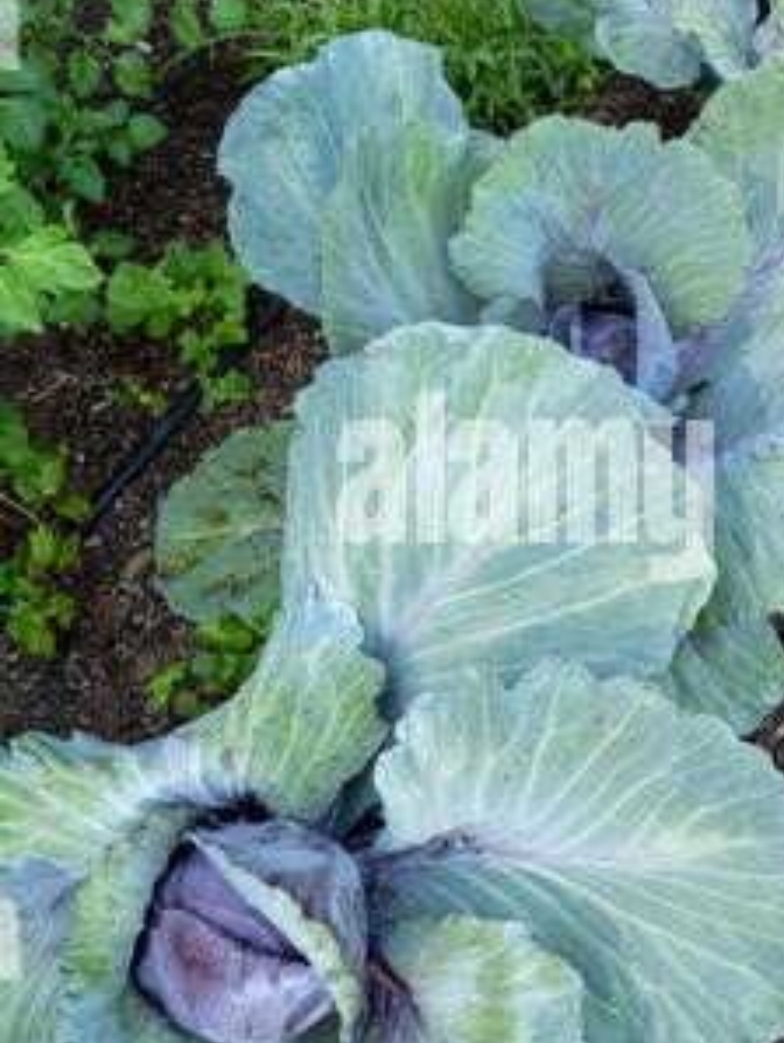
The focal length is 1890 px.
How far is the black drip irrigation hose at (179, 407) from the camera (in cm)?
262.1
